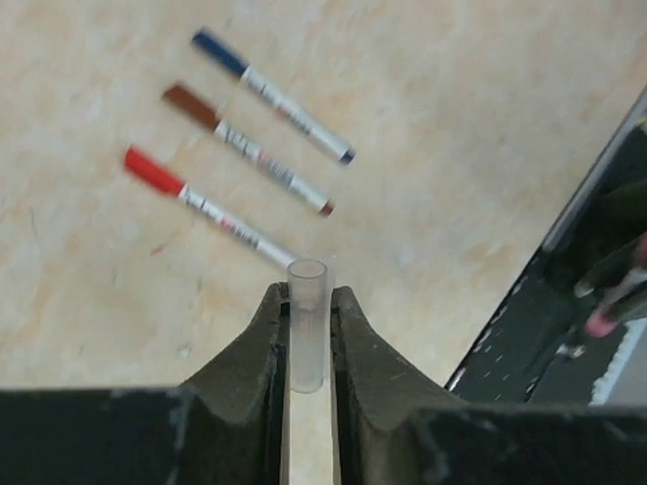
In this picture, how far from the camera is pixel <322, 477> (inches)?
About 14.1 inches.
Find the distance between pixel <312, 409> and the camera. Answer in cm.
36.0 centimetres, roughly.
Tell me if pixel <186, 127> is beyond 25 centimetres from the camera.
yes
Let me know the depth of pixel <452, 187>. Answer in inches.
Estimated at 16.9 inches.
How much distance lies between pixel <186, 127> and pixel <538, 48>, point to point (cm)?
The distance is about 33.9 centimetres.
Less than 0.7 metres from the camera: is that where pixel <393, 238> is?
yes
